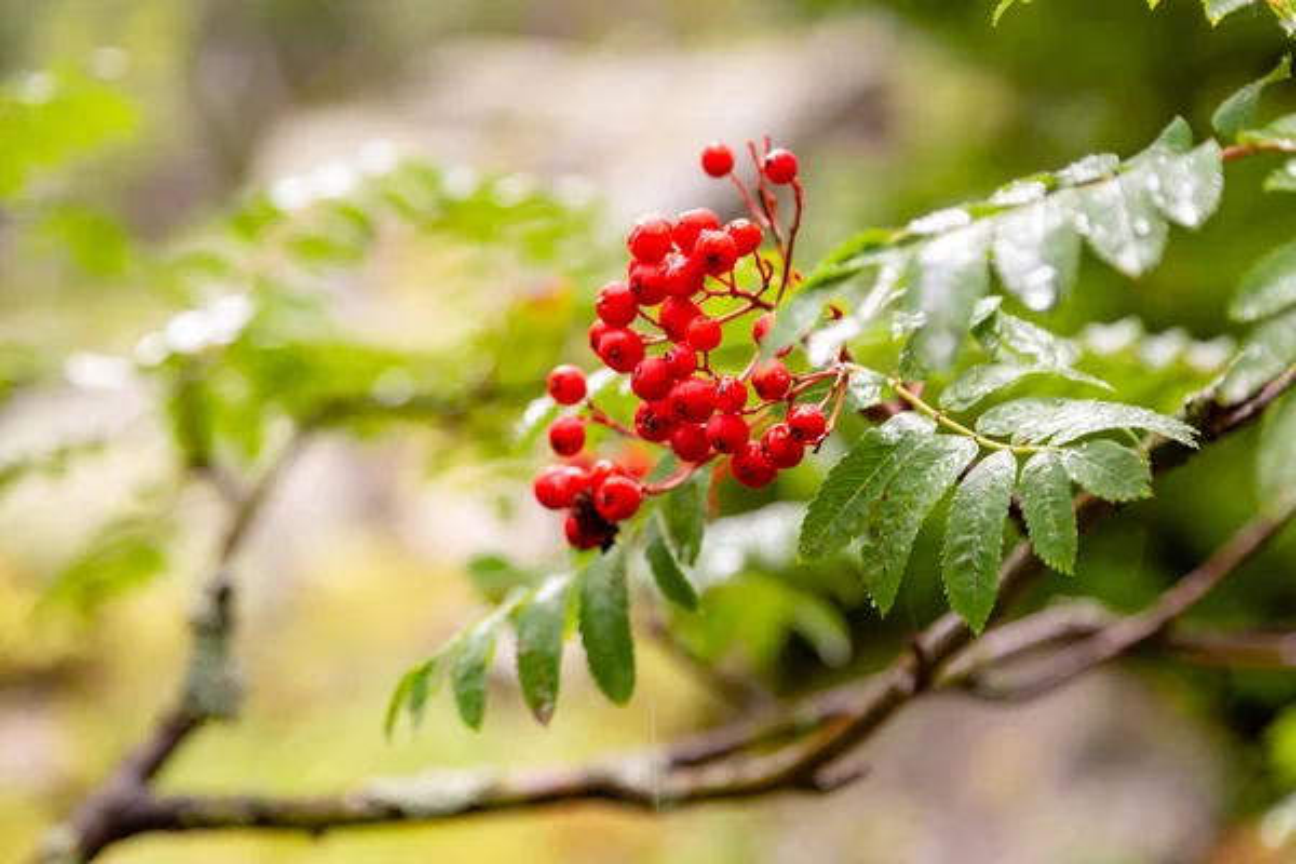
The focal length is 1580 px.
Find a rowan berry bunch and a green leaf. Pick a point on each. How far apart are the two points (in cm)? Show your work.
Rowan berry bunch: at (683, 351), depth ≈ 35.8 cm
Green leaf: at (1076, 420), depth ≈ 35.7 cm
Difference in the image plane ≈ 9.0 cm
Depth difference = 35.8 − 35.7 = 0.1 cm
Straight-line distance = √(difference in the image plane² + depth difference²) = √(9.0² + 0.1²) = 9.0 cm
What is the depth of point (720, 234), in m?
0.349
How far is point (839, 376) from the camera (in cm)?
36.1
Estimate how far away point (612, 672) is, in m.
0.406
